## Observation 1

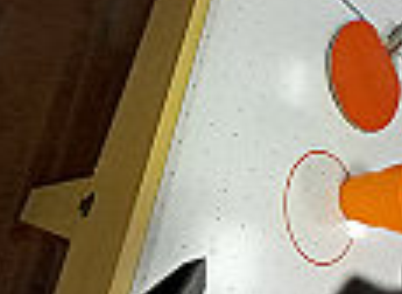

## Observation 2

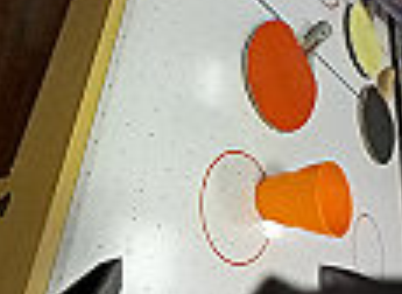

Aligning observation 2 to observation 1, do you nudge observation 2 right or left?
Right
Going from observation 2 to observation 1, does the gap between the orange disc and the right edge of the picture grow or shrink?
Shrink
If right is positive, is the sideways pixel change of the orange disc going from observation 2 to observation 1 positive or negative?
Positive
